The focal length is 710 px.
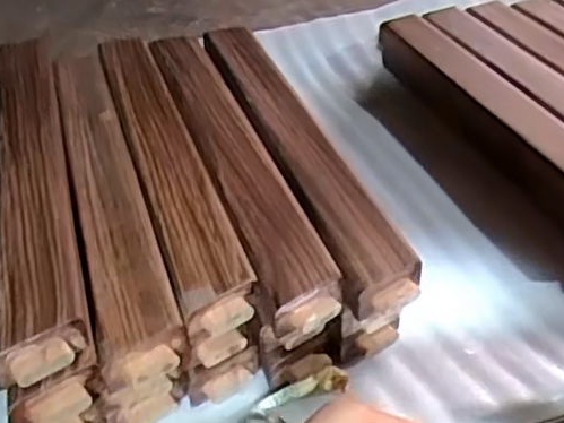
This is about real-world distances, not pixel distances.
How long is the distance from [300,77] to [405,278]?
666 millimetres

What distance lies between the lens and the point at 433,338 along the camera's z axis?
760 mm

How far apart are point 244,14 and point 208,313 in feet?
5.447

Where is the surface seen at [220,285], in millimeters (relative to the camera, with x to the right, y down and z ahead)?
(-60, 73, 694)

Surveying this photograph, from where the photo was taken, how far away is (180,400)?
28.28 inches

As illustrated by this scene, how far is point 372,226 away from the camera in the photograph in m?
0.756

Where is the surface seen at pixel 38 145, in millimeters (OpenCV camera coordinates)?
(-299, -81, 858)

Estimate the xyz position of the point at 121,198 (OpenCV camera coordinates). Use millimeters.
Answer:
(-185, -15, 809)

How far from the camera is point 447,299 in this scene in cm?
79.8

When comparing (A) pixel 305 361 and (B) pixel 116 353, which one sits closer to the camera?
(B) pixel 116 353

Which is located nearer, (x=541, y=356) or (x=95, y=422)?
(x=95, y=422)

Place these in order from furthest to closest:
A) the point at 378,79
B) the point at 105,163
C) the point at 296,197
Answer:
the point at 378,79 → the point at 105,163 → the point at 296,197

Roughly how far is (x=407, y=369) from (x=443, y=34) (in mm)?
726

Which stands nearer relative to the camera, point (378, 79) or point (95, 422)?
point (95, 422)

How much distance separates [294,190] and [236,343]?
0.200 meters

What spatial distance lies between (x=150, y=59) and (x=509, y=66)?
0.624 metres

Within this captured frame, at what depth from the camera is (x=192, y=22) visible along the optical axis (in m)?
2.154

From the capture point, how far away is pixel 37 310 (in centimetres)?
61.8

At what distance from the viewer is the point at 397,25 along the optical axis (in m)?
1.297

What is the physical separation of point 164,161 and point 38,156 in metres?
0.151

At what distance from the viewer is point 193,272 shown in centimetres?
70.5

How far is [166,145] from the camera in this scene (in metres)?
0.910

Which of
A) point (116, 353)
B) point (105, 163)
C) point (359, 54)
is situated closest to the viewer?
point (116, 353)
